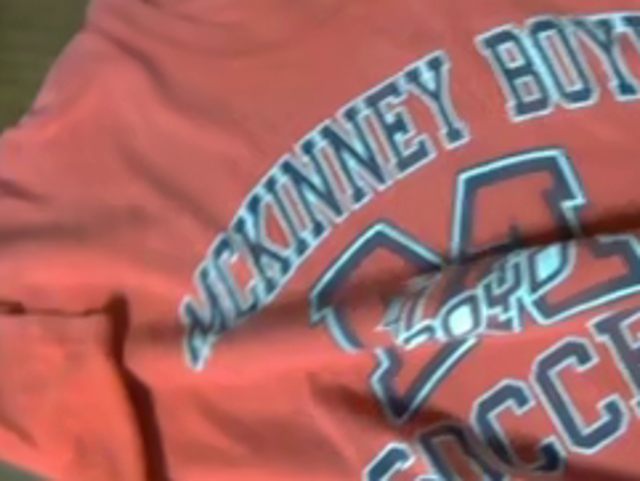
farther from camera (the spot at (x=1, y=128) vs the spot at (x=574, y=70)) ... The spot at (x=1, y=128).
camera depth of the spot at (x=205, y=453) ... 44.2 cm.
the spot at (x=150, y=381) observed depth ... 45.6 cm.
